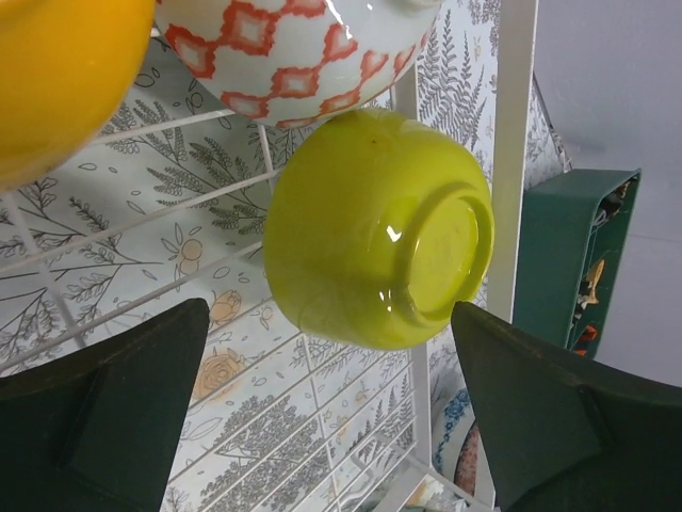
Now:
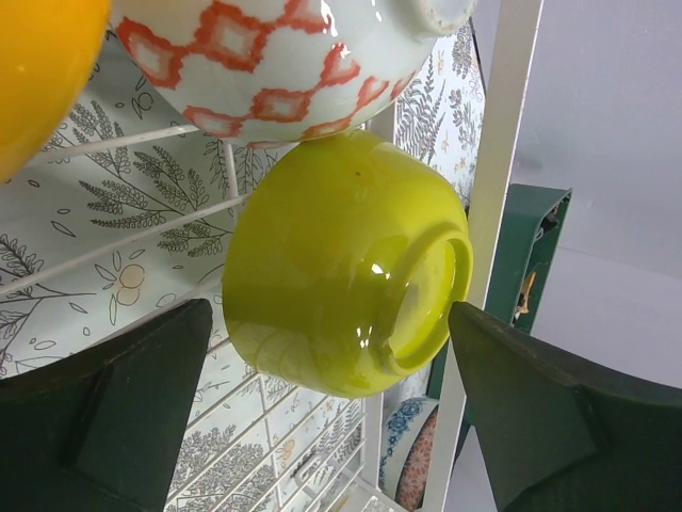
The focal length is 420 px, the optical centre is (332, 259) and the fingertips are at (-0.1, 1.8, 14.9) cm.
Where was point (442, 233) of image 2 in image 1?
[452, 191]
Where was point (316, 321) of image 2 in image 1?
[343, 279]
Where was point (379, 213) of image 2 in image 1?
[389, 175]
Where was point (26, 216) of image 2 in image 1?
[107, 196]
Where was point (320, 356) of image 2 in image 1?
[352, 314]
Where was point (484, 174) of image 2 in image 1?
[502, 143]
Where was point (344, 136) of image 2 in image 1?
[368, 114]
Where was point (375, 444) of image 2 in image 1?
[425, 420]
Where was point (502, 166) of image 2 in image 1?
[518, 133]
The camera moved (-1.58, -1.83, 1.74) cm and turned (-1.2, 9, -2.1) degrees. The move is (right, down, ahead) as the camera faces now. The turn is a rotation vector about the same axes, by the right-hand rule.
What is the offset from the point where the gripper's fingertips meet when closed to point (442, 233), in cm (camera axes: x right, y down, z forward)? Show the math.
In image 1: (452, 191)
Lens distortion: small
With the camera's turn undone = (452, 191) rotated by (1.2, -9, 2.1) degrees = (386, 187)
Parallax in x = 386 - 442 = -56 px
Pixels from centre = 386 - 332 = 54 px
Depth = (focal length * move right - pixels from centre * move ahead) / parallax = (420 * (-1.58) - 54 * 1.74) / (-56) = (-663.6 - 93.96) / (-56) = -757.56 / (-56) = 13.5 cm
Right of the camera = (x - centre x) * depth / focal length = (442 - 332) * 13.5 / 420 = 3.5 cm
Down from the camera = (y - centre y) * depth / focal length = (233 - 259) * 13.5 / 420 = -0.8 cm
Offset = (right, down, depth) - fingertips = (3.5, -0.8, 13.5) - (-0.1, 1.8, 14.9) = (3.6, -2.6, -1.4) cm
Between the fingers? no
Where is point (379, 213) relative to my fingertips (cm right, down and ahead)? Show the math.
In image 1: (389, 175)
Lens distortion: small
With the camera's turn undone = (389, 175) rotated by (1.2, -9, 2.1) degrees = (326, 168)
Parallax in x = 326 - 379 = -53 px
Pixels from centre = 326 - 332 = -6 px
Depth = (focal length * move right - pixels from centre * move ahead) / parallax = (420 * (-1.58) - (-6) * 1.74) / (-53) = (-663.6 - (-10.44)) / (-53) = -653.16 / (-53) = 12.3 cm
Right of the camera = (x - centre x) * depth / focal length = (379 - 332) * 12.3 / 420 = 1.4 cm
Down from the camera = (y - centre y) * depth / focal length = (213 - 259) * 12.3 / 420 = -1.3 cm
Offset = (right, down, depth) - fingertips = (1.4, -1.3, 12.3) - (-0.1, 1.8, 14.9) = (1.5, -3.1, -2.6) cm
Between the fingers? no
